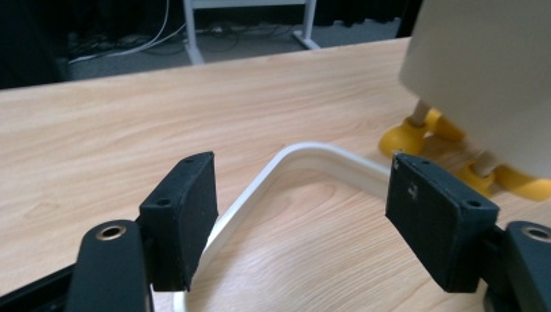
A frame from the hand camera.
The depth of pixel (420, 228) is 3.3 inches.
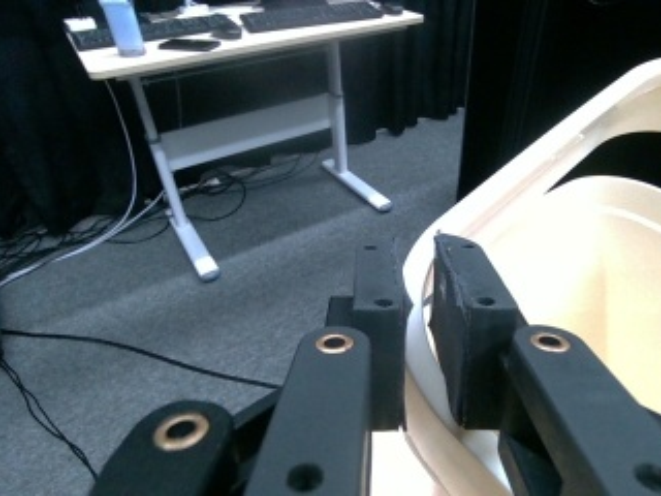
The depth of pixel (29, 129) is 64.2 inches.
